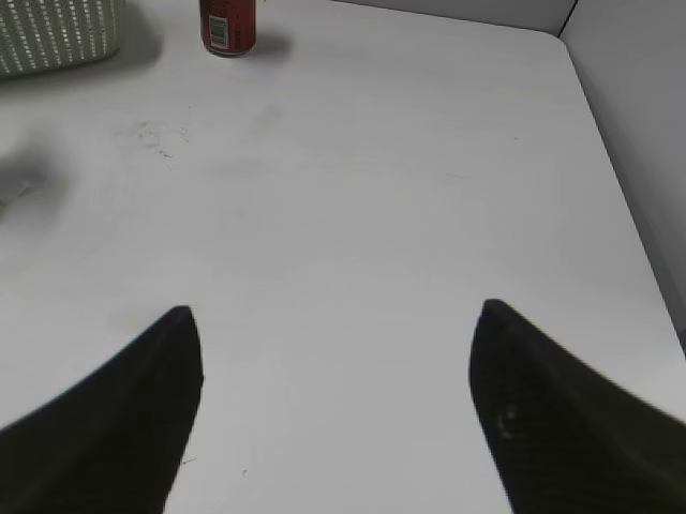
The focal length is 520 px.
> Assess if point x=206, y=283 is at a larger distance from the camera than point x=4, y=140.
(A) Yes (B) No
(B)
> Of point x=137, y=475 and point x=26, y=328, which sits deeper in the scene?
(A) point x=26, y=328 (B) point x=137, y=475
(A)
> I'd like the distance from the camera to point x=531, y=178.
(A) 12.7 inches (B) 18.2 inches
(B)
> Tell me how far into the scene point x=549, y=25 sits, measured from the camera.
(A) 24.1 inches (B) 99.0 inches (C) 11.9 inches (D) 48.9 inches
(A)
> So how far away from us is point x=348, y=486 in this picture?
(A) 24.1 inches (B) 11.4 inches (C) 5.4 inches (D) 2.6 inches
(B)
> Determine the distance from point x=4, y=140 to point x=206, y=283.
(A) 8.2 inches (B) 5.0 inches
(A)
